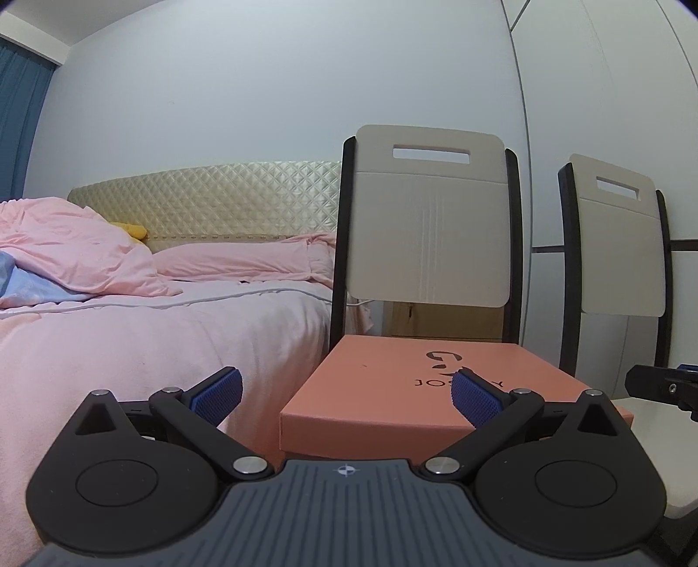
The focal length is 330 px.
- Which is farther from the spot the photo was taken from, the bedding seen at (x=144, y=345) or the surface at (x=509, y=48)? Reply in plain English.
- That would be the surface at (x=509, y=48).
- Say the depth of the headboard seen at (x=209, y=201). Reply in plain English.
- Close to 1.32 m.
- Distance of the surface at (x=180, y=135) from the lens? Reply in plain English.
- Approximately 1.41 m.
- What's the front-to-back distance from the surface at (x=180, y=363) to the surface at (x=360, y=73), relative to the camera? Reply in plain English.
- My estimate is 1.12 m.
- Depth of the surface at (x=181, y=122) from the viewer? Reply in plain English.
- The camera is 1.41 m from the surface at (x=181, y=122).
